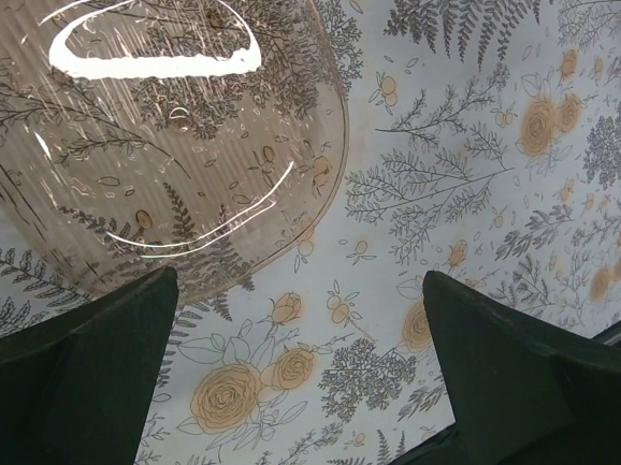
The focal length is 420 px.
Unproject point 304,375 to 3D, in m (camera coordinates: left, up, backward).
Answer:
(0.004, -0.085, -0.253)

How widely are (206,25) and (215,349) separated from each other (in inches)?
6.05

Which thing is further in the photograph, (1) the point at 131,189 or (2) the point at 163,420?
(2) the point at 163,420

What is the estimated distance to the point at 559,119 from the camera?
0.33 m

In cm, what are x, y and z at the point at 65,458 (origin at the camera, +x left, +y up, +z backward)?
(4.8, -4.4, -8.1)

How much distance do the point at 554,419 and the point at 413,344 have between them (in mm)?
234

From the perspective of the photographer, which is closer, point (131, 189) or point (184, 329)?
point (131, 189)

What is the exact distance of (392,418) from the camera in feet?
1.01

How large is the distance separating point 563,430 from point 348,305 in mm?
189

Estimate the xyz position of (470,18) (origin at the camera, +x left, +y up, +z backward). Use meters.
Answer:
(-0.098, 0.131, -0.256)

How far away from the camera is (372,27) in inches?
8.70

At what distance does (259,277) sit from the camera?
22.0 cm

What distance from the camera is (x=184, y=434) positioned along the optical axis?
0.715 feet

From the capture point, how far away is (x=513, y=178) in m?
0.32

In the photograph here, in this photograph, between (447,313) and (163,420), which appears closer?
(447,313)

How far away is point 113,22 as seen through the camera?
0.521ft

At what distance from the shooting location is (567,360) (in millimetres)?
72

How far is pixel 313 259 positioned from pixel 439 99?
0.415 feet

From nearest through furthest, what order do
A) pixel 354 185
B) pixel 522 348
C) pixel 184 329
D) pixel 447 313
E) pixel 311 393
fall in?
pixel 522 348, pixel 447 313, pixel 184 329, pixel 354 185, pixel 311 393

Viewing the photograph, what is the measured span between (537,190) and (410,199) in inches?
5.52

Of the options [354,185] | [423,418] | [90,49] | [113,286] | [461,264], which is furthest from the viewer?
[423,418]

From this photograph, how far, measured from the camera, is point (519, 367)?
3.32 inches

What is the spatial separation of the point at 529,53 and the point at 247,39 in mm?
213
